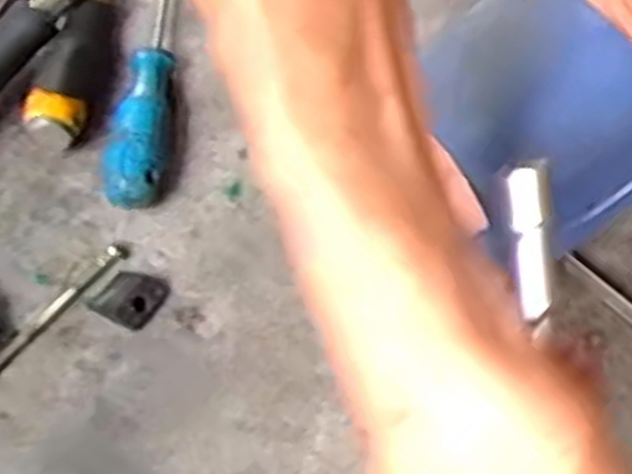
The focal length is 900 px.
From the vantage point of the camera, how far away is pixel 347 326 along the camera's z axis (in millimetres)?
228

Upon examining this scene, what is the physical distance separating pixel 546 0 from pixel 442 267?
217 millimetres

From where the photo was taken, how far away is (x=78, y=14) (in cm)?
51.9

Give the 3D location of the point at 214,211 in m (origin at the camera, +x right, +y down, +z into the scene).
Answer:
(-0.048, -0.013, 0.459)

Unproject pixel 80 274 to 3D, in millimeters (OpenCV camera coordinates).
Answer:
(-107, 16, 451)

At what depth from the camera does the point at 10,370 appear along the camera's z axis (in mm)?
432

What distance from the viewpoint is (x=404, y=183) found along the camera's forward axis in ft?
0.740

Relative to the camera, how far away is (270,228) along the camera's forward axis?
1.473 feet

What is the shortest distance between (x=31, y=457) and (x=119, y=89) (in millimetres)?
193

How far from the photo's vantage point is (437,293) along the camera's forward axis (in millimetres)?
216

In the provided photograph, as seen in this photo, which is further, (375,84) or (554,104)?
(554,104)

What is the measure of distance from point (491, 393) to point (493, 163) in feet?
0.544

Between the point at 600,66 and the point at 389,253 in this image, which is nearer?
the point at 389,253

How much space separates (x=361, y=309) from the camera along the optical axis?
222 mm

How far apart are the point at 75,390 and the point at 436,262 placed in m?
0.248

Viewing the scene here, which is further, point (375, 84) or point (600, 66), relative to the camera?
point (600, 66)

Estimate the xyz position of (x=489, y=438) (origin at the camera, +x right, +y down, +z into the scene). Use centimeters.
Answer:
(4.2, 4.8, 21.5)

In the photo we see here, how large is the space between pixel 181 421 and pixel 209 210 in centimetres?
10.6

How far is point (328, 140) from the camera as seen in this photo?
22.0cm

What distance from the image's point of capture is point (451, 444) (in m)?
0.217

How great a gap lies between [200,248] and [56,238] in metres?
0.073
